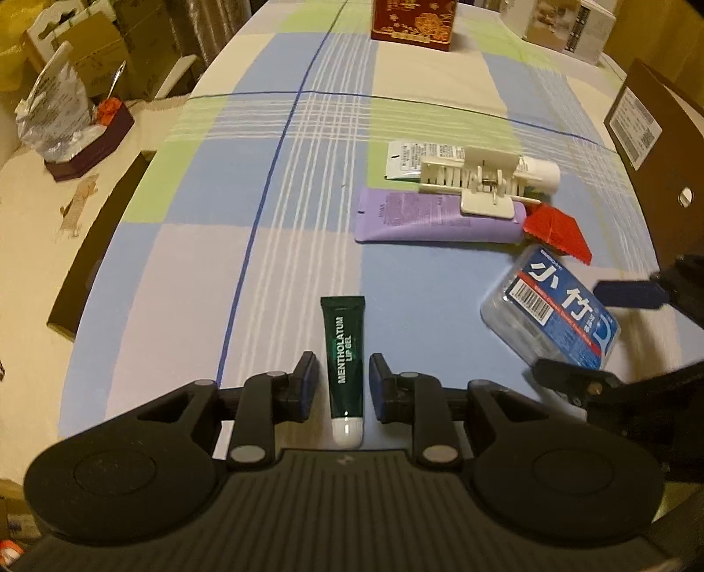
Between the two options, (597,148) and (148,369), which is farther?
(597,148)

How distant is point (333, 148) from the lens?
0.841ft

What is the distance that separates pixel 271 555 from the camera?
0.035 m

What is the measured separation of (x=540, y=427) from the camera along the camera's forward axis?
6.1 cm

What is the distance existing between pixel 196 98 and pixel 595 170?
44.6cm

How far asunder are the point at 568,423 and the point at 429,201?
0.169 meters

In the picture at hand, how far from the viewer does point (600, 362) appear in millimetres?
144

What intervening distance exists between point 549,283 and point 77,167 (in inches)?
39.56

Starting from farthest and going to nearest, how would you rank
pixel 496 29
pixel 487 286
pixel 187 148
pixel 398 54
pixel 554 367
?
pixel 496 29
pixel 398 54
pixel 187 148
pixel 487 286
pixel 554 367

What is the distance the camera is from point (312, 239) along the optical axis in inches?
8.44

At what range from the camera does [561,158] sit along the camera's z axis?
0.264m

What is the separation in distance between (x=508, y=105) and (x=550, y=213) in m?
0.193

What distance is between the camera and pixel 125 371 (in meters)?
0.171

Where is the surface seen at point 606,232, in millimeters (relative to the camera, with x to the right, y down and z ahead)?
(235, -43, 223)

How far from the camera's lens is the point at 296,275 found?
0.203 metres

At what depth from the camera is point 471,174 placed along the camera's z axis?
190 mm

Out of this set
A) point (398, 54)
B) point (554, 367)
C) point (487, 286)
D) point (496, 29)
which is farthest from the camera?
point (496, 29)

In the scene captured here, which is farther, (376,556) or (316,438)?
(316,438)

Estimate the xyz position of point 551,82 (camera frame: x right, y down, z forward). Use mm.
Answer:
(300, -289, 341)

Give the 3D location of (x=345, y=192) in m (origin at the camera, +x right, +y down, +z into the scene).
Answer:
(0.001, -0.065, 0.234)

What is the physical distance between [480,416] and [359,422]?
0.083 m

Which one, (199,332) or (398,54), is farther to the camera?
(398,54)

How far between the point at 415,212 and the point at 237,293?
0.124 meters
